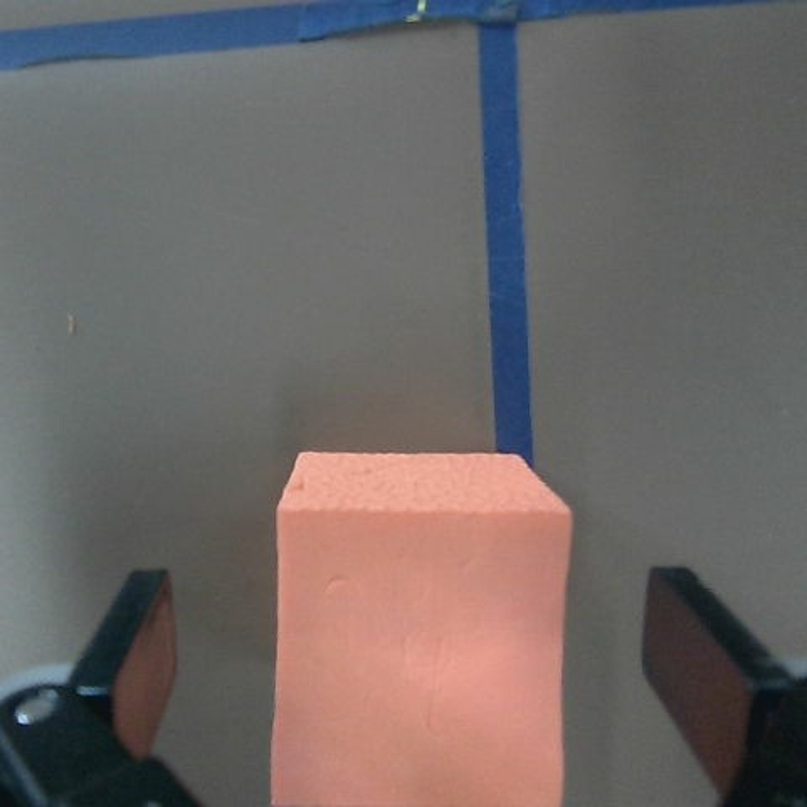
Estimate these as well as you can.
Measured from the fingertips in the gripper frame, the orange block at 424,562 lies 0.3 cm to the right, 0.9 cm up and 0.7 cm back.
